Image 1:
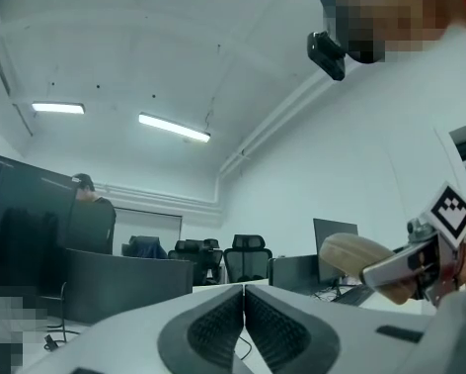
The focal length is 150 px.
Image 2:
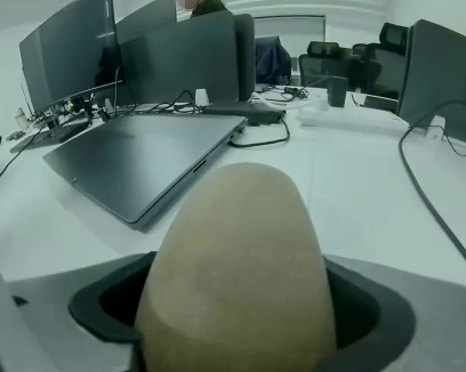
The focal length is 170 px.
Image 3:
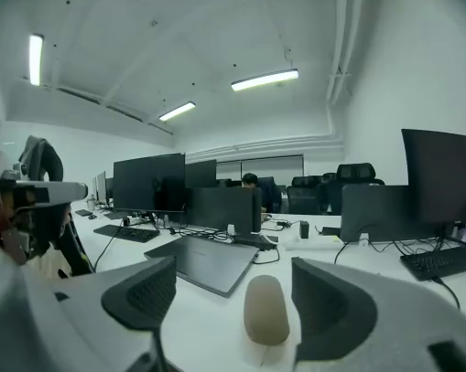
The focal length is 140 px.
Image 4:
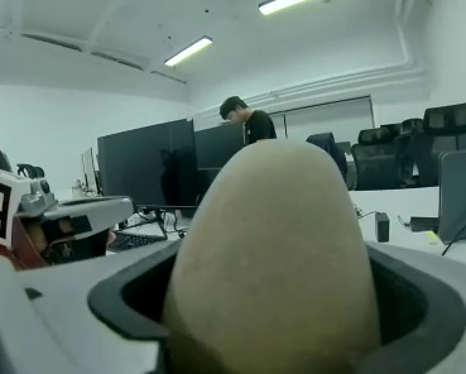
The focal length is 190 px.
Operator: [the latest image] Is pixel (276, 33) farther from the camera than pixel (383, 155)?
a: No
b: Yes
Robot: b: Yes
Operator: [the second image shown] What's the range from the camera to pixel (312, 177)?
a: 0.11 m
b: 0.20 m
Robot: b: 0.20 m
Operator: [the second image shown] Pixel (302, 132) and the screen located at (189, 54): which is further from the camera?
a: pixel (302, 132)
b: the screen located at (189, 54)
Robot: b: the screen located at (189, 54)
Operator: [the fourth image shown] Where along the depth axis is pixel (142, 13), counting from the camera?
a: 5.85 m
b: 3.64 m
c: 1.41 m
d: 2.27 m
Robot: d: 2.27 m
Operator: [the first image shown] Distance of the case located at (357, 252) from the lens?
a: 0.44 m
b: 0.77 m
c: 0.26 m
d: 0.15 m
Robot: d: 0.15 m
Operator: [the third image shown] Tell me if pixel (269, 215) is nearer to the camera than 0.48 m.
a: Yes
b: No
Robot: b: No
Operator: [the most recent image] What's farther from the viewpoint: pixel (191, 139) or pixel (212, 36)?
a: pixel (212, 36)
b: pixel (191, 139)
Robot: a: pixel (212, 36)
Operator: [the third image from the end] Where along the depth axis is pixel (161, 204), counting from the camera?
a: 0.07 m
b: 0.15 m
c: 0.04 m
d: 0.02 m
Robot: b: 0.15 m
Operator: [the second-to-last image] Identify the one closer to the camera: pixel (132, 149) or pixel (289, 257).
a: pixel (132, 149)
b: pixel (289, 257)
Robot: b: pixel (289, 257)
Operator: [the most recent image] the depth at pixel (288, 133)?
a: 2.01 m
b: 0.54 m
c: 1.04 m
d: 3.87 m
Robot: d: 3.87 m
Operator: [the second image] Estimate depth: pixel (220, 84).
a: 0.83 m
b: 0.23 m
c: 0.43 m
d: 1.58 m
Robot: c: 0.43 m
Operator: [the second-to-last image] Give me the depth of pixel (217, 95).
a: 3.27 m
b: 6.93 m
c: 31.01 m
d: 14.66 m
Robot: a: 3.27 m
